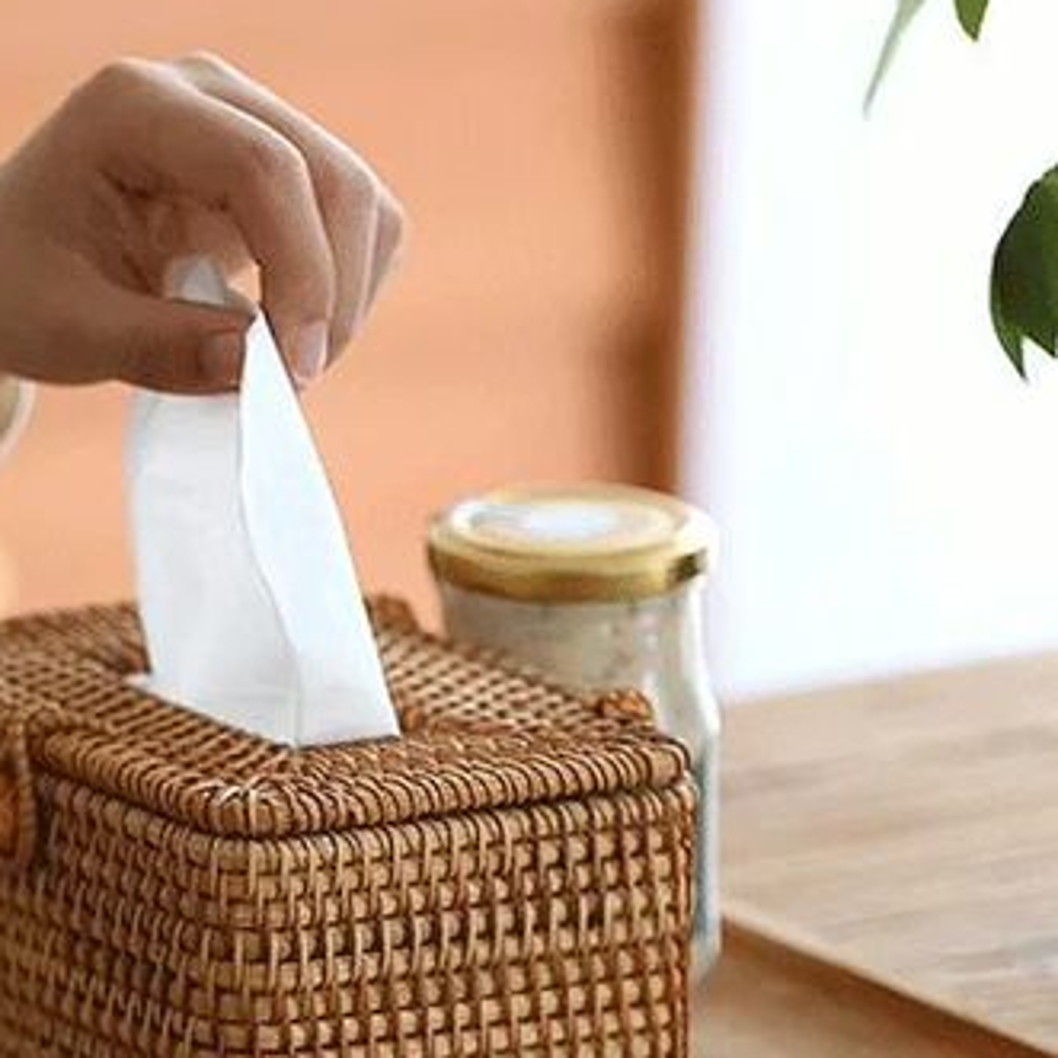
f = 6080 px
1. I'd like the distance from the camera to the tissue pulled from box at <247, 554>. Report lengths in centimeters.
128 cm.
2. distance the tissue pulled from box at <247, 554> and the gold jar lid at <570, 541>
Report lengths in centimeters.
My estimate is 13 cm.
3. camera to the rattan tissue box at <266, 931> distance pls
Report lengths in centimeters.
124 cm or so.
